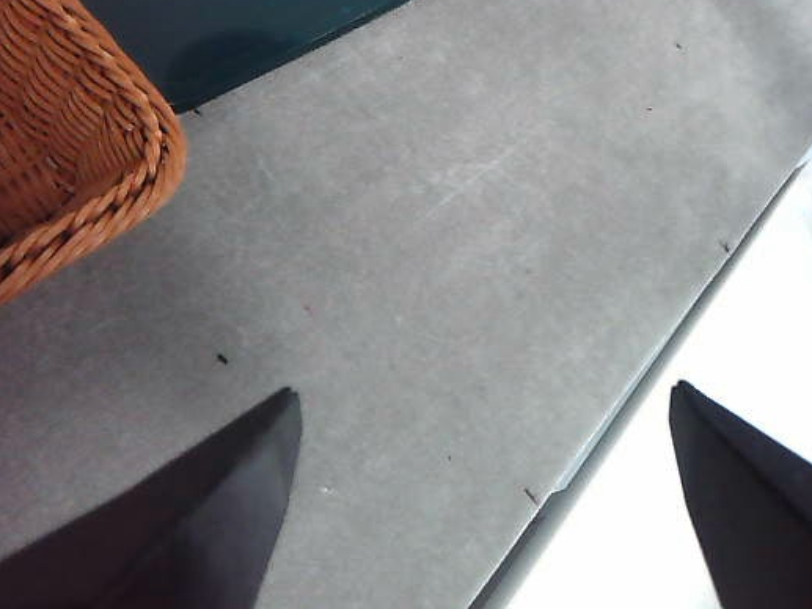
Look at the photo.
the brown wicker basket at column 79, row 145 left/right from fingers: 16.7 centimeters to the left
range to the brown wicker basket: 29.1 centimeters
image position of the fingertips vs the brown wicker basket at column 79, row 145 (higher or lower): lower
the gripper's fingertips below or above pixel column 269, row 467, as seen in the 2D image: above
